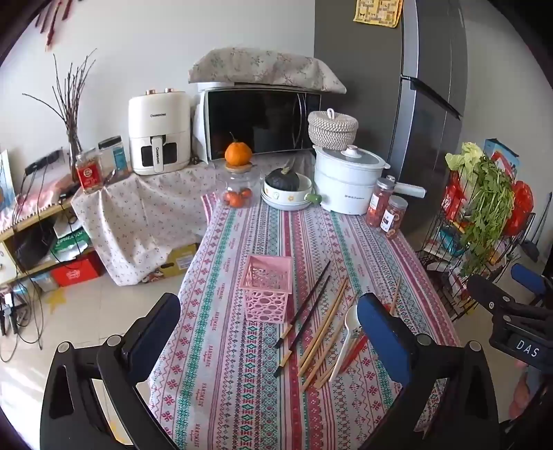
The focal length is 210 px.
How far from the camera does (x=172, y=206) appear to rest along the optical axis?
0.745 m

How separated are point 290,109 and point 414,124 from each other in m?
0.484

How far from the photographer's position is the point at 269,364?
11.62 inches

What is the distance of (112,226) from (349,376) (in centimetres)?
81.7

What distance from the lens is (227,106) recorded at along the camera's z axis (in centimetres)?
59.3

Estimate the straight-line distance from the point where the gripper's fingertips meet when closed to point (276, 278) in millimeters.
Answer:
254

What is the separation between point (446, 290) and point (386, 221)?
341 mm

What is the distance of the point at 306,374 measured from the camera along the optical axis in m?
0.280

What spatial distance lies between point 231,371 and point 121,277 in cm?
68.8

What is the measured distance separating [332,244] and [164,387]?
1.647ft

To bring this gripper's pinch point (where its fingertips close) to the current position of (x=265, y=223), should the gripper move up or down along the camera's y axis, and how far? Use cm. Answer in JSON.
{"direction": "up", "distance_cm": 6.4}

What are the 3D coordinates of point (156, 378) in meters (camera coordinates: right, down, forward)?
(-0.184, 0.232, 0.246)

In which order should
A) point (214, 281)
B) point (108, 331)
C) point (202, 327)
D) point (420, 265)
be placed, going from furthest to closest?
point (108, 331)
point (420, 265)
point (214, 281)
point (202, 327)

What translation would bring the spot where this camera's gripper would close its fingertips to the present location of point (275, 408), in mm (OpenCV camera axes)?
(8, 220, 101)

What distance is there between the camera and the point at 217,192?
0.776 meters

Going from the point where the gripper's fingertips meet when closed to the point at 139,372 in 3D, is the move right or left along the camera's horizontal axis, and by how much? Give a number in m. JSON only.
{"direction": "left", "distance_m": 0.050}

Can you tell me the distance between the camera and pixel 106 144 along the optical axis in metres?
0.529

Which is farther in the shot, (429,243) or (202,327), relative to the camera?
(429,243)

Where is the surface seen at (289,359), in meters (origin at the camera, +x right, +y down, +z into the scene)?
(0.031, 0.206, 0.303)

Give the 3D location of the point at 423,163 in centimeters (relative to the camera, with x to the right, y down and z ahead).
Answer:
(72.6, -33.1, 77.0)

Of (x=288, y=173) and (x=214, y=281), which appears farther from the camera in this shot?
(x=288, y=173)

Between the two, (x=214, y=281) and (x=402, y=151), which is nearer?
(x=214, y=281)

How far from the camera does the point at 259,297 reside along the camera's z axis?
0.317 m

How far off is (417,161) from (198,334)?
99.7 cm

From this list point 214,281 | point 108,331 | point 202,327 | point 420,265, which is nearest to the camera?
point 202,327

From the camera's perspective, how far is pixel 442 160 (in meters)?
0.895

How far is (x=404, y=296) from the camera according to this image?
0.400 m
